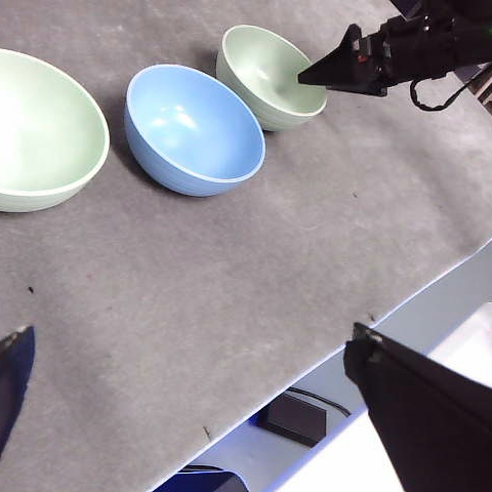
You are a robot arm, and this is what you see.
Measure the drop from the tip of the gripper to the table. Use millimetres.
198 millimeters
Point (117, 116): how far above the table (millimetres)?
0 millimeters
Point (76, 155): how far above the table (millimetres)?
29 millimeters
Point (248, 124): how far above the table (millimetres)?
48 millimeters
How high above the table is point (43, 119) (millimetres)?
22 millimeters
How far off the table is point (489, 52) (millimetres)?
188 millimeters
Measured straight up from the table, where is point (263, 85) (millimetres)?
0 millimeters
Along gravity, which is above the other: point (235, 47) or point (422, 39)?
Point (422, 39)
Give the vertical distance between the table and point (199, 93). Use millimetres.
37 millimeters
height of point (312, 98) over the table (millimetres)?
38 millimeters
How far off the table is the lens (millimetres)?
312 millimeters
